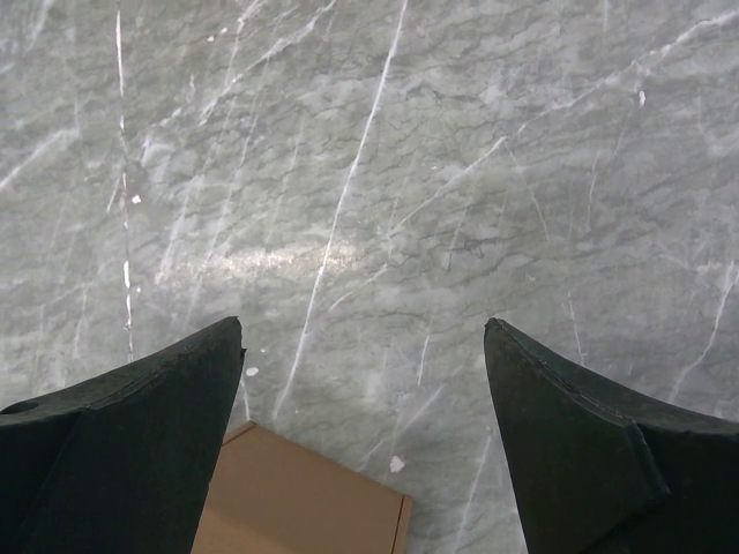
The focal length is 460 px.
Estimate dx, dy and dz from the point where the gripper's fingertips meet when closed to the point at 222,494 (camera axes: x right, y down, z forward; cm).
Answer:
(-6.8, 8.5, 6.3)

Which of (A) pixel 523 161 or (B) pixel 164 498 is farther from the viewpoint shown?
(A) pixel 523 161

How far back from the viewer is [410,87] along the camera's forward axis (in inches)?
11.29

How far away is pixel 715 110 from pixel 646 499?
0.29 metres

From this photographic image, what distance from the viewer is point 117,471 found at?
0.08 m

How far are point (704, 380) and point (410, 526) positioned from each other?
0.19 metres

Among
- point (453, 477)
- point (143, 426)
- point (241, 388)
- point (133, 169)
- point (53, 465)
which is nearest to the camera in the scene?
point (53, 465)

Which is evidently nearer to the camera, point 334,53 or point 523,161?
point 523,161

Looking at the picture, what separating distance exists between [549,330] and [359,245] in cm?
12.4

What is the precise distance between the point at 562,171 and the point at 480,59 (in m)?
0.09

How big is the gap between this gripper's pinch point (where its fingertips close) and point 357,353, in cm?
13.4

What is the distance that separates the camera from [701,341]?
254mm

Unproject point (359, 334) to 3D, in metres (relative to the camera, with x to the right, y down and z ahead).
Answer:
(-0.012, 0.037, 0.280)

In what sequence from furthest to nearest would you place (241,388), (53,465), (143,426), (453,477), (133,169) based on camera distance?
(133,169)
(241,388)
(453,477)
(143,426)
(53,465)

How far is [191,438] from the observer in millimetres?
109

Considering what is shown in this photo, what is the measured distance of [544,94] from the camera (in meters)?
0.28

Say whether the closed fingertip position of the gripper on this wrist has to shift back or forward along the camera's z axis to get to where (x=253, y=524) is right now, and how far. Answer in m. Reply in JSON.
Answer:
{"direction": "forward", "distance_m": 0.052}

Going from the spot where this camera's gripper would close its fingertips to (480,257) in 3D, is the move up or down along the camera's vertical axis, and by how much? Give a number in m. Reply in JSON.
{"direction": "up", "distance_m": 0.028}

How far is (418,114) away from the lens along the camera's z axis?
0.28m

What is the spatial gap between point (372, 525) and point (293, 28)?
1.006 feet

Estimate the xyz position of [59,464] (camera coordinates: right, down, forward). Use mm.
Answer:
(-46, 28, 65)

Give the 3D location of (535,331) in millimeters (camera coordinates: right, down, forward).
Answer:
(92, 34, 266)

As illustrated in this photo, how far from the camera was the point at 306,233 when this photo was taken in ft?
0.95

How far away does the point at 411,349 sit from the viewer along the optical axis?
275 mm

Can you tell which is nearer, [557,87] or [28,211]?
[557,87]

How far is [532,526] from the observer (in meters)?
0.10

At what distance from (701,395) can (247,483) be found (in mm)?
251
